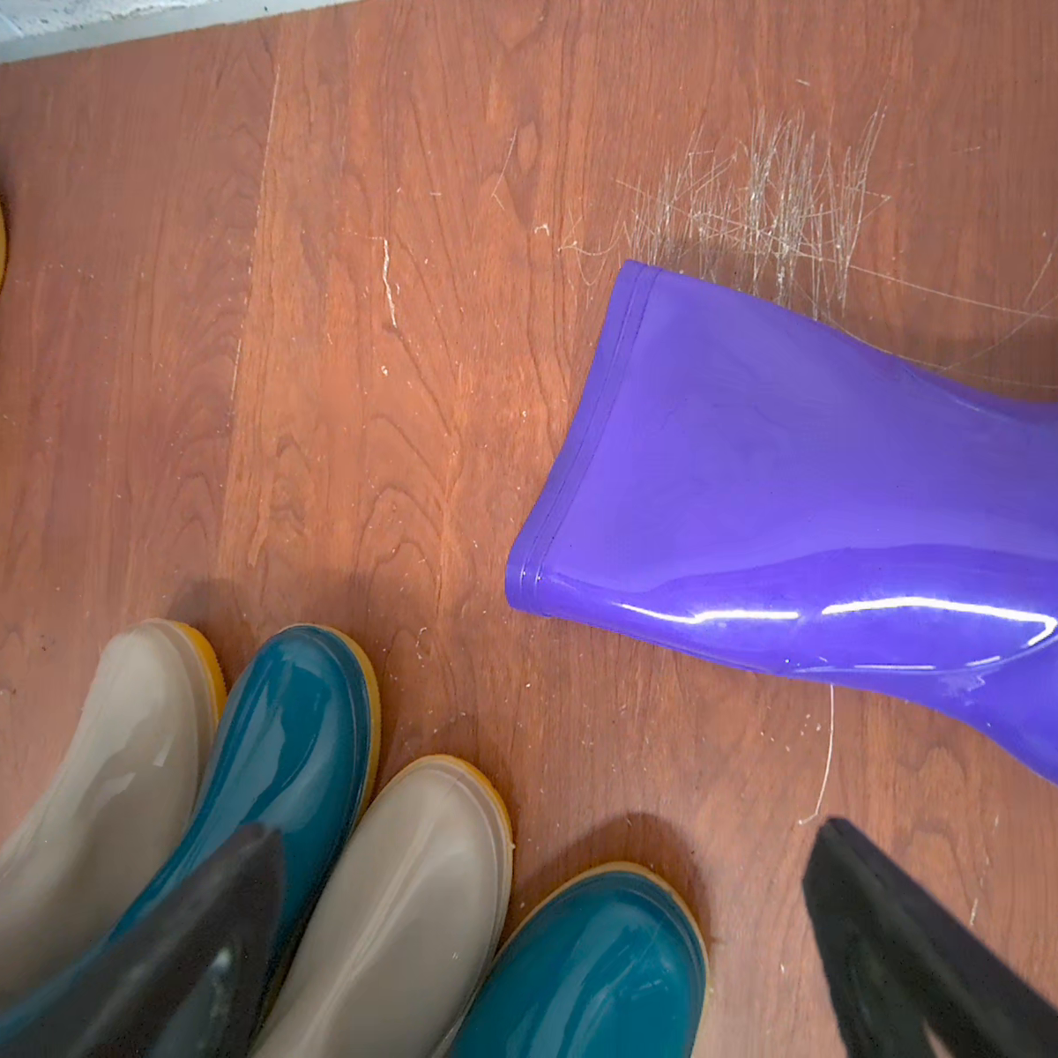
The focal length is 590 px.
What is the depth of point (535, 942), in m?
0.26
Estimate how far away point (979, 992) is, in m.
0.06
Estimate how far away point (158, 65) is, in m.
0.41
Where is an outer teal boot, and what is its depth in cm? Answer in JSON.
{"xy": [596, 982], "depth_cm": 24.1}
